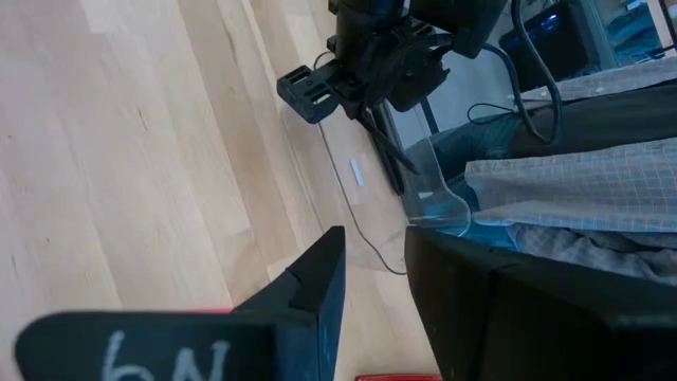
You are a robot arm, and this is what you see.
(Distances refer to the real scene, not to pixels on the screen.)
1. Checking: how far is pixel (23, 236) from pixel (154, 125)?
14.9 cm
2. How far does the camera sit from pixel (458, 29)?
26.2 cm
3. Does pixel (31, 109) or pixel (468, 278) sit farther from the camera?
Pixel (31, 109)
